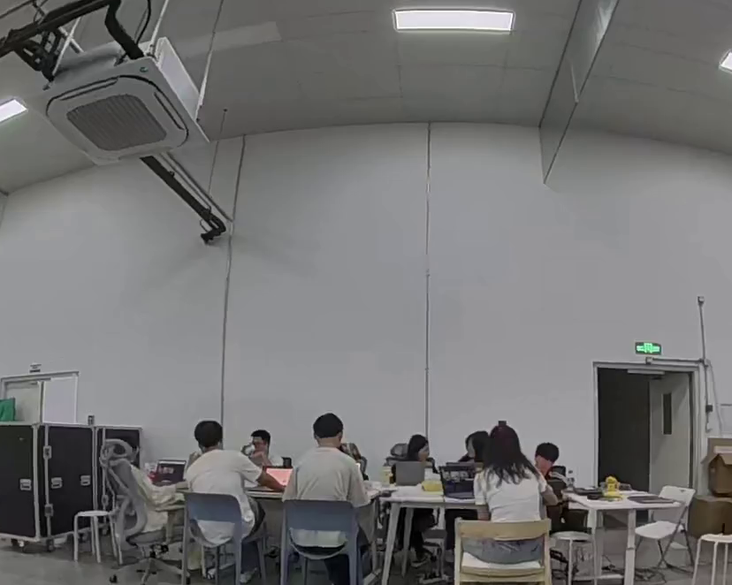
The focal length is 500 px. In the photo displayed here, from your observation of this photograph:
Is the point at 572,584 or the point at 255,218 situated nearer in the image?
the point at 572,584

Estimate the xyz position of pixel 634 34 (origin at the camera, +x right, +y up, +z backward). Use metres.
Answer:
(2.798, 3.148, -4.830)

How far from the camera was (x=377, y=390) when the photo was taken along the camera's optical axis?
6044mm

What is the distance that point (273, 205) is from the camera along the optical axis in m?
6.996

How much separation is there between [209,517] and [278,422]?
118.53 inches

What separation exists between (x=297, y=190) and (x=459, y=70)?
2650 mm

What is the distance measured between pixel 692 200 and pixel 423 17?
450.9cm

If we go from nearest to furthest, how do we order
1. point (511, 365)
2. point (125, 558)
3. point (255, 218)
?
point (125, 558)
point (511, 365)
point (255, 218)

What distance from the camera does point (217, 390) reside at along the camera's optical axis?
6.323 metres

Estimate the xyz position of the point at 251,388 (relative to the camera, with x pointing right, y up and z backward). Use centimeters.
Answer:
(-147.0, -116.6, -626.3)

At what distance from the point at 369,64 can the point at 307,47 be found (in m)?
0.785

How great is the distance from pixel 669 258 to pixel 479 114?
3271mm

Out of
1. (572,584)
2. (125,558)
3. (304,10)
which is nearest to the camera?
(572,584)

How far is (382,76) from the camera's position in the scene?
620.6 centimetres

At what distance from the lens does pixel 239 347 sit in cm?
644.6

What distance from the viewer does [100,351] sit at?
6748mm

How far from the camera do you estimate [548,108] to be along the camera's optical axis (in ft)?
20.609

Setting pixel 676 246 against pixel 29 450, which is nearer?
pixel 29 450

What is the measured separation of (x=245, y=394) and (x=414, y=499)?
3.523 m

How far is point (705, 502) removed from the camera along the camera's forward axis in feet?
15.277

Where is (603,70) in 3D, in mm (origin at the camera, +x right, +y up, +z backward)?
(2733, 2931, -5532)

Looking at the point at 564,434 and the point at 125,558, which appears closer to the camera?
the point at 125,558

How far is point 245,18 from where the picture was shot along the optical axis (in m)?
5.155
